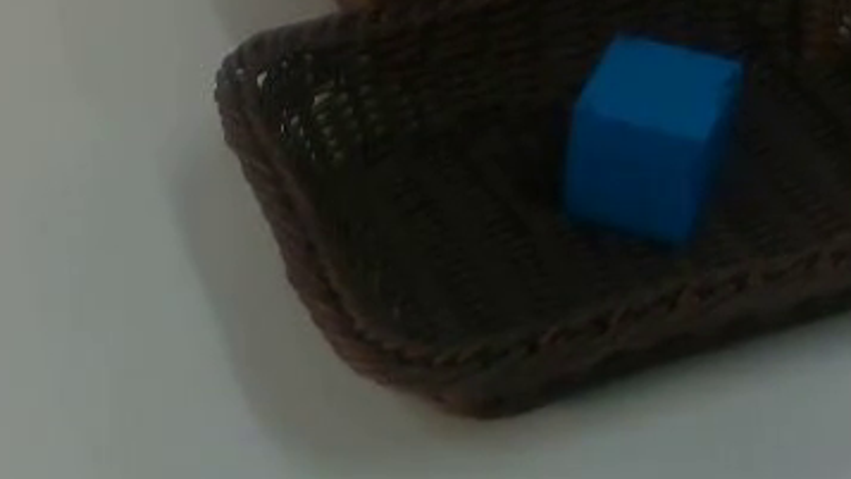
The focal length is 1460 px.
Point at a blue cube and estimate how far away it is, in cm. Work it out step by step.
Pixel: (654, 110)
Edge pixels: (623, 230), (670, 45)
Size in pixels = sqrt((670 - 623)^2 + (230 - 45)^2) = 191 px
Physical size ≈ 6.9 cm
Distance = focal length * physical size / size in pixels = 1460 * 6.9 / 191 = 52.7 cm
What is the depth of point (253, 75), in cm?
54.5
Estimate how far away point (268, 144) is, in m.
0.511
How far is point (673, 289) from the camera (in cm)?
46.2
